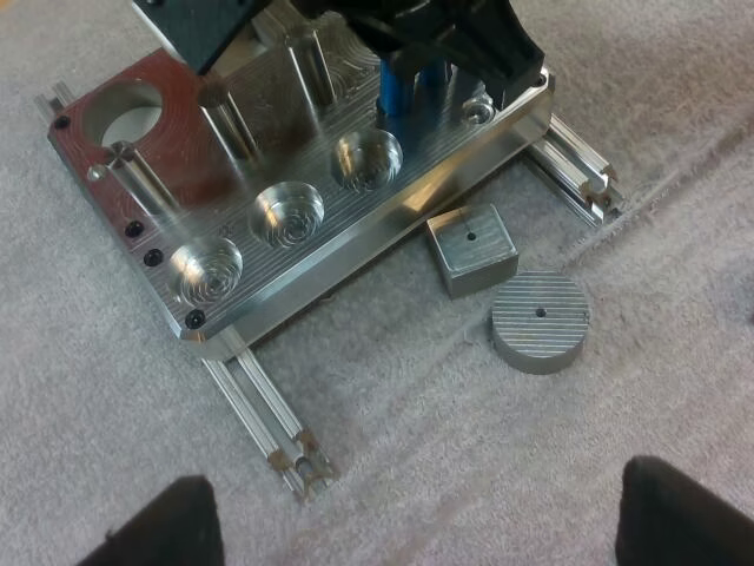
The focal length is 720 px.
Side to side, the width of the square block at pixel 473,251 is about 41 mm.
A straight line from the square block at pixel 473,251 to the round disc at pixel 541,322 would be 54 mm long.
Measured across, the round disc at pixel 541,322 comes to 50 mm.
